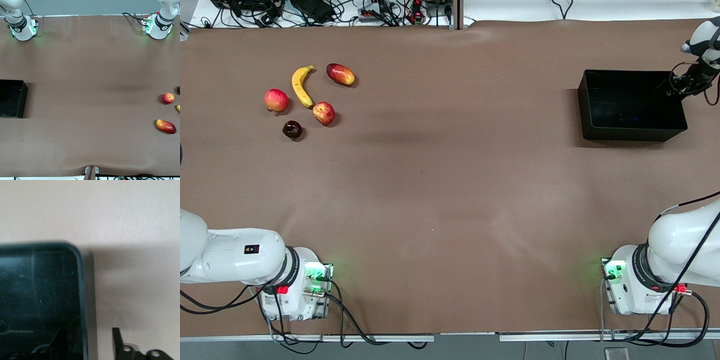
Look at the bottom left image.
[request] How far to the left or right of where the gripper is pointing is the box at column 22, row 301?
[reply] 9.1 cm left
[request] What's the gripper-frame vertical offset between the gripper's line and the box at column 22, row 301?
[reply] 2.3 cm up
[request] How far must the jaws travel forward to reach the level of the box at column 22, row 301?
[reply] about 4.7 cm
